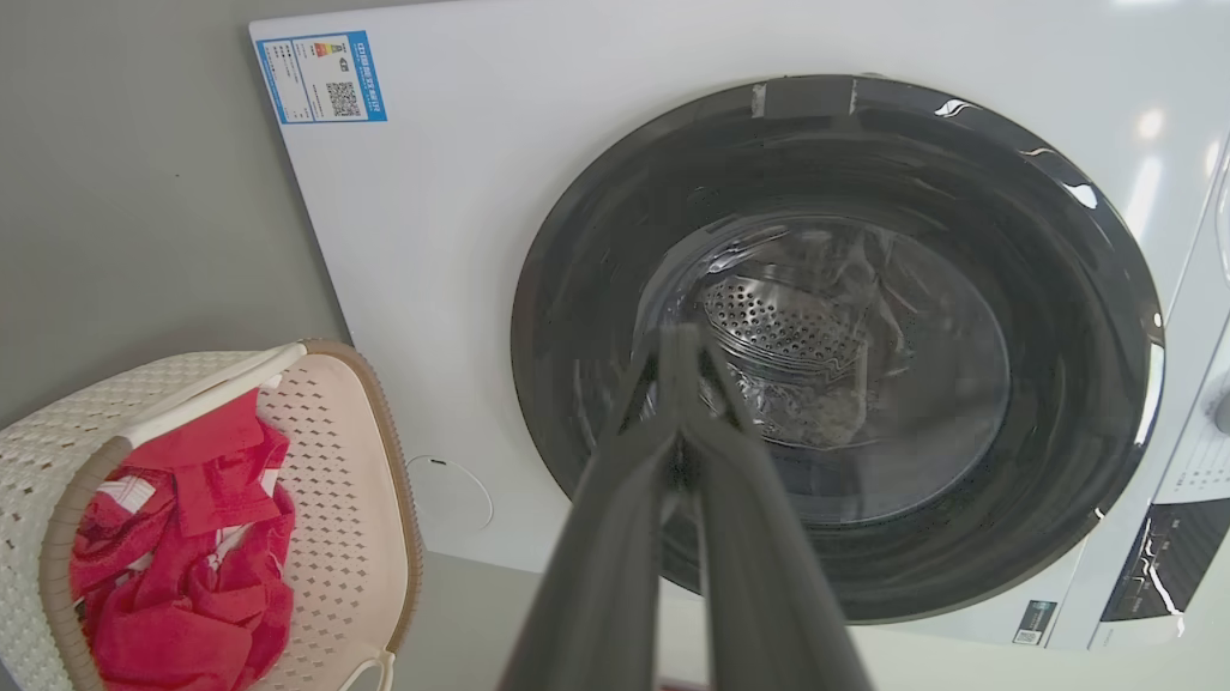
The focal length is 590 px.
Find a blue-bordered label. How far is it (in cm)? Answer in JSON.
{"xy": [317, 67], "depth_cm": 45.1}
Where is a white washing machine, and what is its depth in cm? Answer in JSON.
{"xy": [1004, 191], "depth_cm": 38.9}
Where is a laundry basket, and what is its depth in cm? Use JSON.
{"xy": [369, 588], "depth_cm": 49.3}
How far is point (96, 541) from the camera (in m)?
0.35
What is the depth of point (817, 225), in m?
0.46
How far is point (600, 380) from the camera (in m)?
0.52
